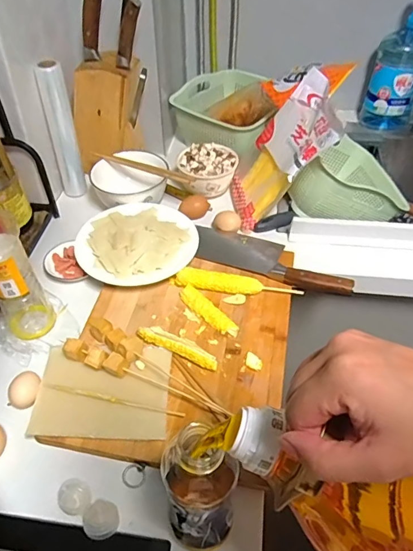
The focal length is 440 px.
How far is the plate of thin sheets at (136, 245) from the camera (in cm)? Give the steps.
Edge pixels: (73, 244), (199, 244)
True size ≈ 21.6 cm
Size in the image = 199 - 73 = 126 px
Depth = focal length · true size / size in the image = 440 · 21.6 / 126 = 75.4 cm
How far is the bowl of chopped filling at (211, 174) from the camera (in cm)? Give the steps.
Edge pixels: (175, 165), (238, 165)
True size ≈ 12.6 cm
Size in the image = 238 - 175 = 63 px
Depth = focal length · true size / size in the image = 440 · 12.6 / 63 = 88.0 cm
